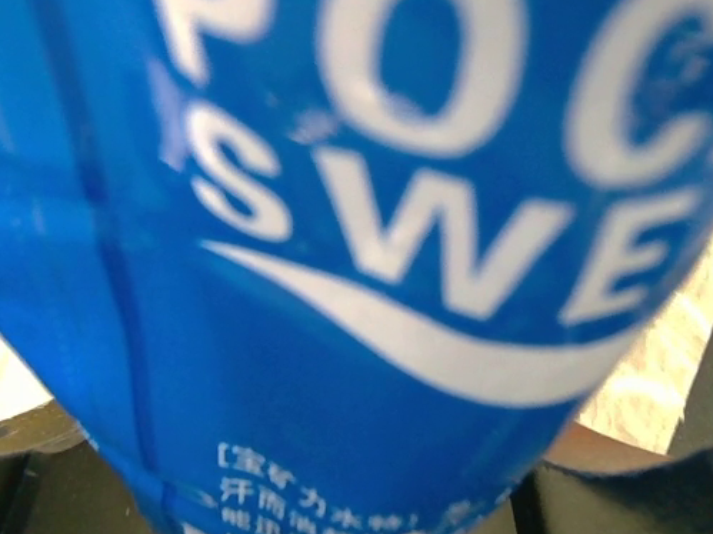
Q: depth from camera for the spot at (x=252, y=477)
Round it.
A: I'd estimate 6 cm.
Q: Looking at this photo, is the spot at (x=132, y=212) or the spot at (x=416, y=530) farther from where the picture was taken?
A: That would be the spot at (x=416, y=530).
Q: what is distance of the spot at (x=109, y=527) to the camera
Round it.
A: Close to 8 cm.
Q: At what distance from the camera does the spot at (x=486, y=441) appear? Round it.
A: 6 cm, roughly.
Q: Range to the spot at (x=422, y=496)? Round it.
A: 6 cm.
